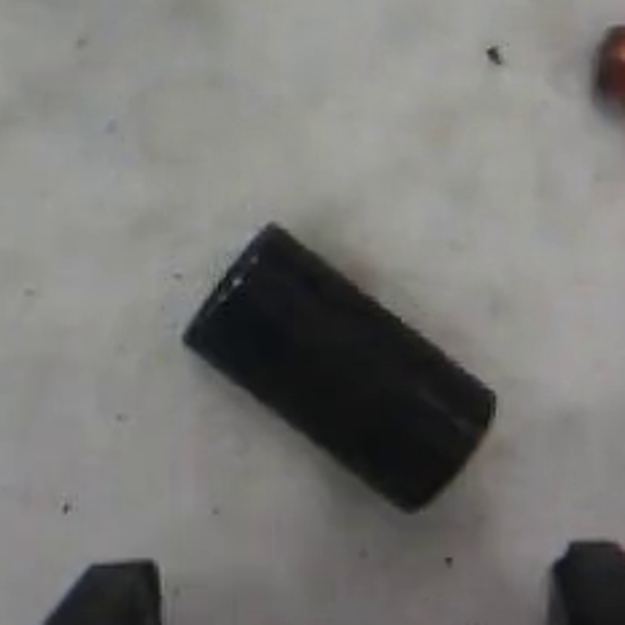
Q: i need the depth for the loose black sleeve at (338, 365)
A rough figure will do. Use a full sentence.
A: Seen from the camera, the loose black sleeve at (338, 365) lies at a depth of 15cm.
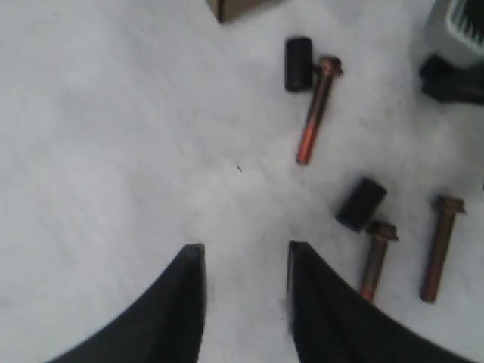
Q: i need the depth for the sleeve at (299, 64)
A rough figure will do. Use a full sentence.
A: Seen from the camera, the sleeve at (299, 64) lies at a depth of 27cm.
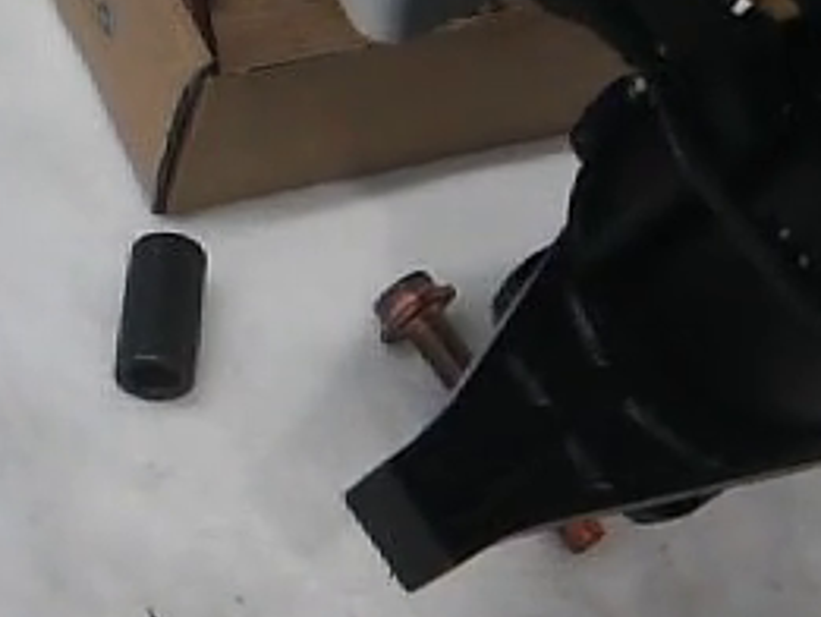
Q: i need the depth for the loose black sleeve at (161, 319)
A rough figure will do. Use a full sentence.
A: Seen from the camera, the loose black sleeve at (161, 319) lies at a depth of 33cm.
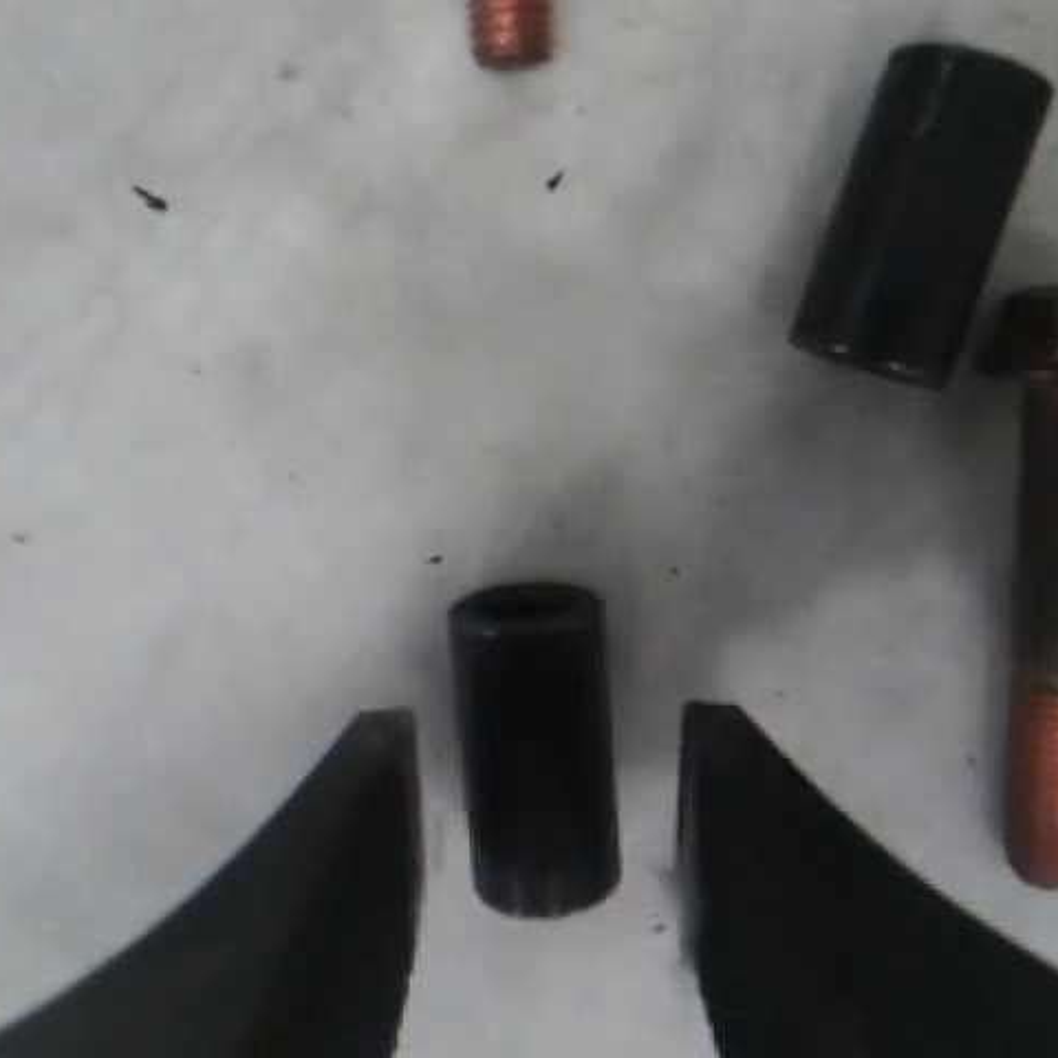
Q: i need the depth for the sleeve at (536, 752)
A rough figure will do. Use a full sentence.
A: Seen from the camera, the sleeve at (536, 752) lies at a depth of 12cm.
